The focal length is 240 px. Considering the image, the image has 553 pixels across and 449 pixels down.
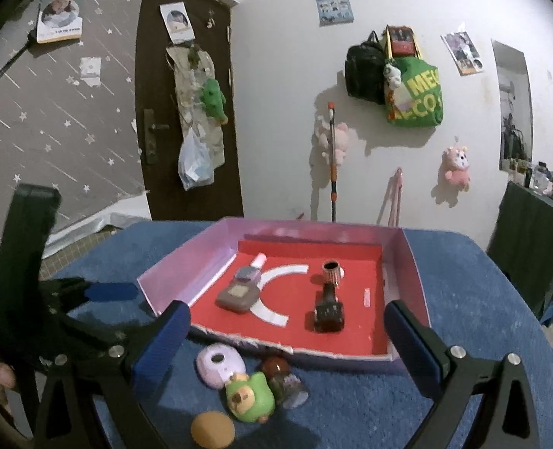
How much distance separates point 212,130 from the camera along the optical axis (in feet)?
4.084

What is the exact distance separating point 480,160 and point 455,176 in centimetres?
25.7

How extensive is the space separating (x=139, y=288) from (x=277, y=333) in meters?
0.258

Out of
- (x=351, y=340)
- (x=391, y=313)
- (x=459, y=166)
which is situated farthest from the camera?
(x=459, y=166)

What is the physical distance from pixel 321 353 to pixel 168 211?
105.4 cm

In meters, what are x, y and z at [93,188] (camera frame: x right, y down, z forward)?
(-0.651, -0.136, 0.641)

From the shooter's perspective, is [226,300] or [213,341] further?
[226,300]

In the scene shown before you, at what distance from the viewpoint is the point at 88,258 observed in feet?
1.518

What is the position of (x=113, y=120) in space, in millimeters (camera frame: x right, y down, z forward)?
(-617, -400, 663)

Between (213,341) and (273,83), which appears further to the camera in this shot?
(273,83)

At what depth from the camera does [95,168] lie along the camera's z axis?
0.635 meters

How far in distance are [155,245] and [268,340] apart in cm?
39.1

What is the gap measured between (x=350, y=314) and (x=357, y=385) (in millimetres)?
101

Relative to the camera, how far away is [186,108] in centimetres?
103.5

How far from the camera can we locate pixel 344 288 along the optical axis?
31.5 centimetres

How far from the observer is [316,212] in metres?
1.534

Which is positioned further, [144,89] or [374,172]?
[374,172]

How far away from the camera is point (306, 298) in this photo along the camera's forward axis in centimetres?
30.9

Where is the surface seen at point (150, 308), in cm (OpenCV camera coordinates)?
(-19.1, 12.3, 30.1)

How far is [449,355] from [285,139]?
58.65 inches

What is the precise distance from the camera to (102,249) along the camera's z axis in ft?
1.677

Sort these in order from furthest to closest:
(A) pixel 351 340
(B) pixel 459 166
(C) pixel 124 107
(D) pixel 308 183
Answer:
(D) pixel 308 183 > (B) pixel 459 166 > (C) pixel 124 107 > (A) pixel 351 340

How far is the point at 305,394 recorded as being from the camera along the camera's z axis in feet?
0.521
